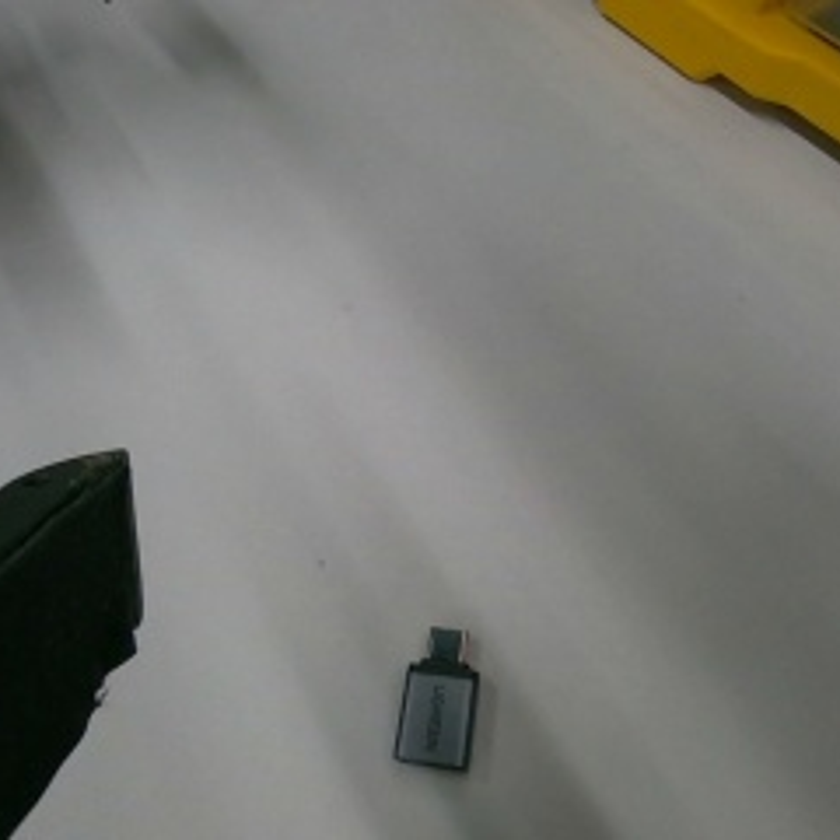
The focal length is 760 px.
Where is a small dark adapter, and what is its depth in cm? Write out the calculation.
Pixel: (439, 708)
Edges: (432, 763), (446, 631)
Size in pixels = sqrt((446 - 432)^2 + (763 - 631)^2) = 133 px
Real size ≈ 2.5 cm
Distance from the camera = focal length * real size / size in pixels = 760 * 2.5 / 133 = 14.3 cm
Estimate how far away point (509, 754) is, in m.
0.149
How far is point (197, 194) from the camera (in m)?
0.242
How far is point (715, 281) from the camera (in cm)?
20.3
